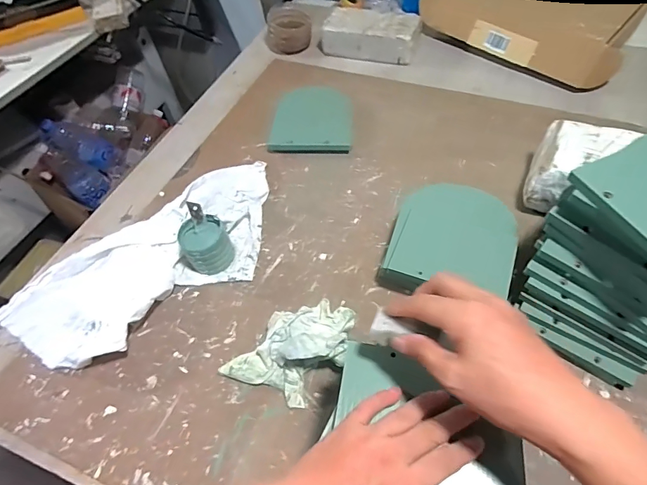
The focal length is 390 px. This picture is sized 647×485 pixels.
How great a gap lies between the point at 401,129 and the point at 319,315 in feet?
1.375

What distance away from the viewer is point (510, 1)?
2.699 feet

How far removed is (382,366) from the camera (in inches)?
13.47

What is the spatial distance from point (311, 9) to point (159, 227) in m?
0.795

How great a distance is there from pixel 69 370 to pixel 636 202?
0.675 m

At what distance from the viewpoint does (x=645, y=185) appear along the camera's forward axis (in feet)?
1.206

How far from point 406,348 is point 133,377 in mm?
390

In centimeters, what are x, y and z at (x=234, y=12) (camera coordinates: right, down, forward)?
(-31.1, -80.9, 141.5)

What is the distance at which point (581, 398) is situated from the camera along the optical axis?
22.0 centimetres

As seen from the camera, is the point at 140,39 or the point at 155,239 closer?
the point at 155,239

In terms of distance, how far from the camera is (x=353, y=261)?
0.584 metres

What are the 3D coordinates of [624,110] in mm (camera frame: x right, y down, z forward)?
(581, -254, 735)

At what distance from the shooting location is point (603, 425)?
0.211 metres

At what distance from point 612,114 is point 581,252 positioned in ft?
1.525

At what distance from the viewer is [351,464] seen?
0.266 metres

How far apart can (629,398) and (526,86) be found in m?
0.638

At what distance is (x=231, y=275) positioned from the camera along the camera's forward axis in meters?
0.579

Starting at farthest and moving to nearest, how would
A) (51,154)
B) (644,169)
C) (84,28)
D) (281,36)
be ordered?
(51,154) → (84,28) → (281,36) → (644,169)

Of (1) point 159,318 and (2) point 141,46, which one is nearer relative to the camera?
(1) point 159,318

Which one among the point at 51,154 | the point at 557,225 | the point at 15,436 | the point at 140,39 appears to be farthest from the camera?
the point at 140,39

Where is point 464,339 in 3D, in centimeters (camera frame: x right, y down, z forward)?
(9.0, 6.3, 24.5)

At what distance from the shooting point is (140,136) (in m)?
1.521

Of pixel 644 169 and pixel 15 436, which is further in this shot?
pixel 15 436
